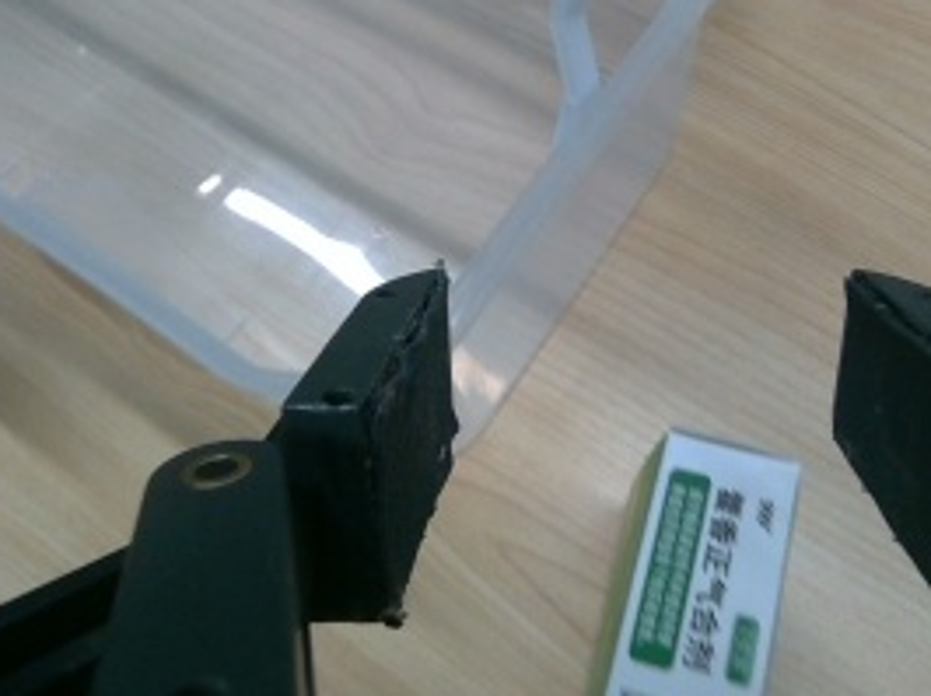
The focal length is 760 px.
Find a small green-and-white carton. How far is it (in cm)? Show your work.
Location: (701, 564)
Edge pixels: (635, 560), (778, 595)
Span in pixels = sqrt((778 - 635)^2 + (595 - 560)^2) = 147 px
True span: about 2.7 cm
Depth = focal length * true span / span in pixels = 760 * 2.7 / 147 = 14.0 cm
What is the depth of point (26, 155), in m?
0.29
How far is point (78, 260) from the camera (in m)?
0.16
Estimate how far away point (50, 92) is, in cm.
30.9
